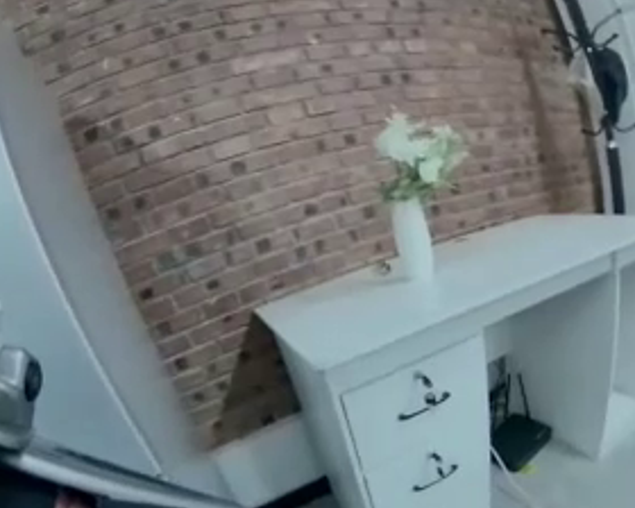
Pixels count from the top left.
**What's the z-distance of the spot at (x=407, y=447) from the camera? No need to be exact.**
0.58 m

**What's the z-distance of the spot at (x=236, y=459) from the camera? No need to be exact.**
0.95 m

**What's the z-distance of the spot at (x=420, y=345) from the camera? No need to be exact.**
0.58 m

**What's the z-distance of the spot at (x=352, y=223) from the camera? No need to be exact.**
1.16 m

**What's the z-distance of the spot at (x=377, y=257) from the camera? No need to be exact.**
1.19 m

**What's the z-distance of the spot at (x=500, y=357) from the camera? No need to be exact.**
1.21 m

